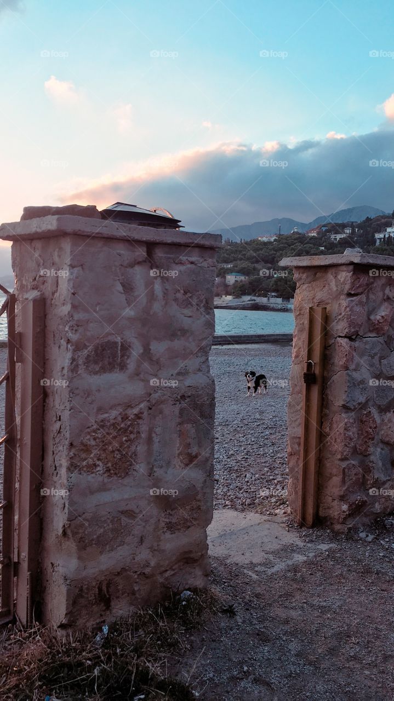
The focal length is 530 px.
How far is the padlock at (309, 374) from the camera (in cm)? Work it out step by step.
Edges: (309, 359), (309, 385)
Actual size: about 20.2 cm
Size in the image = 385 - 359 = 26 px
Distance from the camera = focal length * actual size / size in the image = 530 * 20.2 / 26 = 411.8 cm
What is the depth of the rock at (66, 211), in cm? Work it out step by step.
Edges: (21, 214), (100, 212)
Actual size: about 38.1 cm
Size in the image = sqrt((100 - 21)^2 + (214 - 212)^2) = 79 px
Distance from the camera = focal length * actual size / size in the image = 530 * 38.1 / 79 = 255.6 cm
